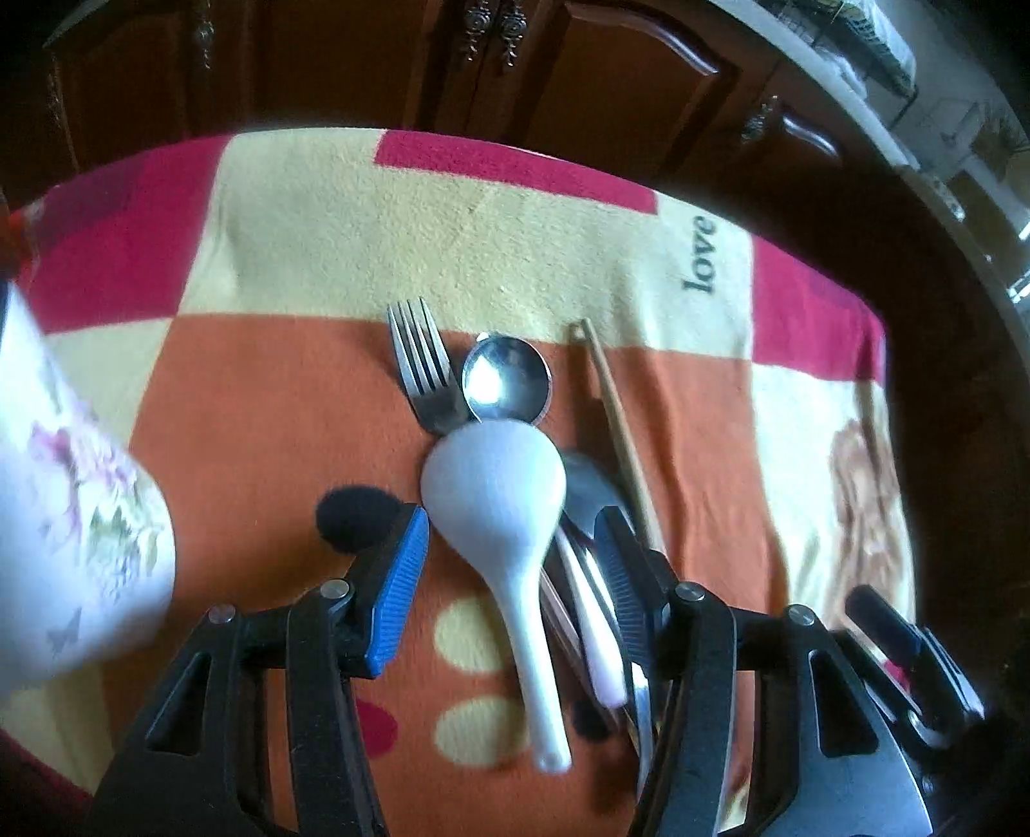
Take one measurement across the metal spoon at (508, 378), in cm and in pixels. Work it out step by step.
True span ≈ 4.1 cm
Edge pixels: (461, 374), (551, 382)
Apparent span = sqrt((551 - 461)^2 + (382 - 374)^2) = 90 px
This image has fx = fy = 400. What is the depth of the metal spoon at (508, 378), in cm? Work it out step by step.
Distance = focal length * true span / apparent span = 400 * 4.1 / 90 = 18.2 cm
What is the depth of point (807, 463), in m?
0.22
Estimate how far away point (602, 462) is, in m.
0.18
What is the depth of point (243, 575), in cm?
11.8
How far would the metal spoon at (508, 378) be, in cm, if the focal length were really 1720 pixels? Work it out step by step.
Distance = focal length * true span / apparent span = 1720 * 4.1 / 90 = 78.4 cm
